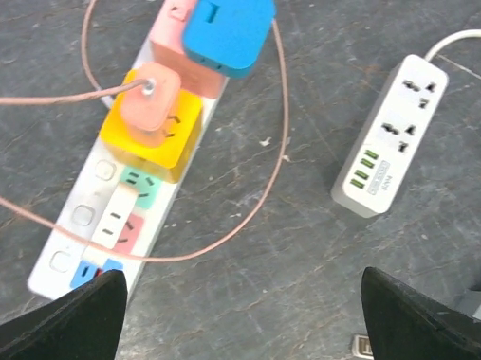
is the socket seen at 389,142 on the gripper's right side Yes.
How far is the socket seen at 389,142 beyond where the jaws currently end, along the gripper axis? Approx. 222mm.
